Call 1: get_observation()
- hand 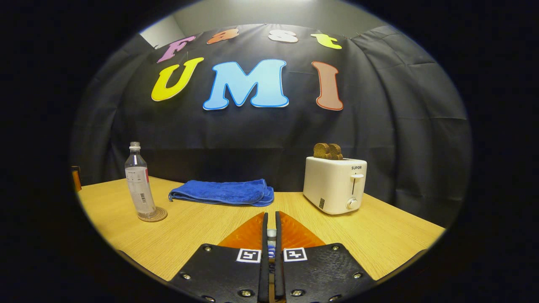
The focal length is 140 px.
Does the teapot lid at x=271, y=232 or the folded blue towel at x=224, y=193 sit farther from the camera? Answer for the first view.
The folded blue towel.

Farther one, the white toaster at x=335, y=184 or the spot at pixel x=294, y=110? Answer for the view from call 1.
The spot at pixel x=294, y=110.

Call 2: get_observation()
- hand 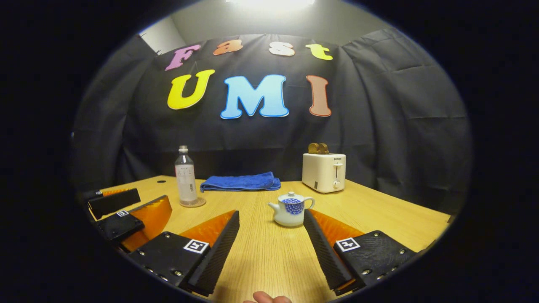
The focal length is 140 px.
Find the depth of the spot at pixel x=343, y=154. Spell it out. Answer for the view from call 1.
Twenty-one inches.

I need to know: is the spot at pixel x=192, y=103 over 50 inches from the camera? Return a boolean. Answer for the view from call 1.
False

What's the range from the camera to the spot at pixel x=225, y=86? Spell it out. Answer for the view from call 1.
Nineteen inches.

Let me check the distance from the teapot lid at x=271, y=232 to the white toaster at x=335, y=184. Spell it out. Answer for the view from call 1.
Ten inches.

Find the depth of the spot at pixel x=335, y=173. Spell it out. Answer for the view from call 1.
Eleven inches.

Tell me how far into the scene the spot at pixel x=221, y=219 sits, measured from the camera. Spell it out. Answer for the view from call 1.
Eleven inches.

